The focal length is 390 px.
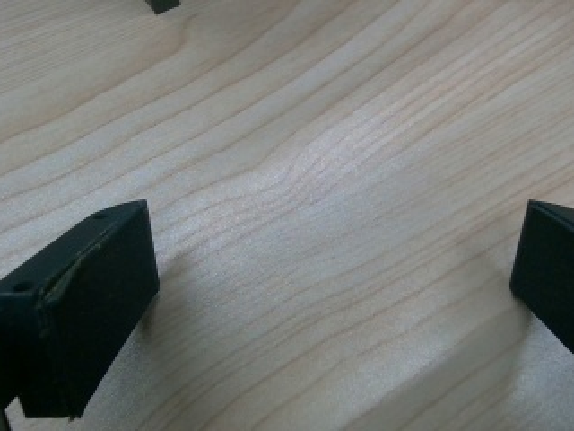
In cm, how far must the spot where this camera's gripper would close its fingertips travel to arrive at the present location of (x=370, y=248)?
2.2

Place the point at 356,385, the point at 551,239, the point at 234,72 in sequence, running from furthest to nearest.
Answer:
the point at 234,72 > the point at 356,385 > the point at 551,239

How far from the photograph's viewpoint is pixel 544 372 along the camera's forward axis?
0.371 feet

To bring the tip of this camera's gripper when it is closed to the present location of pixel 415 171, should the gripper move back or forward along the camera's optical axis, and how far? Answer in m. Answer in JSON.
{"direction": "forward", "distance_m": 0.028}

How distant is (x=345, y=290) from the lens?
0.409ft

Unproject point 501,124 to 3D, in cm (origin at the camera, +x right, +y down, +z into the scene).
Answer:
(8.4, -3.6, 14.9)

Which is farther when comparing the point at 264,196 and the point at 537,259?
the point at 264,196

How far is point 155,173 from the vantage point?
14.2 centimetres

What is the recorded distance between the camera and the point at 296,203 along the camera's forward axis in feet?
0.449

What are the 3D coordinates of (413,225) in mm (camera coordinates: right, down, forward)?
(44, 3, 133)

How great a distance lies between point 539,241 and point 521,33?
0.418ft

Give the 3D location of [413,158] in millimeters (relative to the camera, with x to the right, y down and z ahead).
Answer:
(47, -21, 144)

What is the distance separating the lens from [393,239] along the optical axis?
0.131 metres

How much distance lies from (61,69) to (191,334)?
0.124 metres

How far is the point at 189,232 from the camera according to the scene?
0.437ft

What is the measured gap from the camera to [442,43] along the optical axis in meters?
0.167

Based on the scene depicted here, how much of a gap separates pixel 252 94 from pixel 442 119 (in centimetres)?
7.6

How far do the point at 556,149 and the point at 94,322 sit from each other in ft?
0.532

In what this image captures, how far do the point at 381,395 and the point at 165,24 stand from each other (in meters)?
0.171

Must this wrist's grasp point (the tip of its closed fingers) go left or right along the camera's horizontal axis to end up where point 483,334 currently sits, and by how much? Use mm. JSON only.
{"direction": "right", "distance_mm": 47}

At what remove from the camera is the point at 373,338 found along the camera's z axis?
11.9 cm

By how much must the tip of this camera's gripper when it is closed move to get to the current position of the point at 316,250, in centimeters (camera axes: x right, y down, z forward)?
(-0.4, 0.4, 1.7)

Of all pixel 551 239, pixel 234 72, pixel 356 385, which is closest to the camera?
pixel 551 239

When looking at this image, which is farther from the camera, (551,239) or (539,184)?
(539,184)

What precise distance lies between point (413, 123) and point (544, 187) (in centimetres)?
5.3

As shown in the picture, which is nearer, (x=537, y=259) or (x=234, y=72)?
(x=537, y=259)

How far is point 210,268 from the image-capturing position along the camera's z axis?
0.128 meters
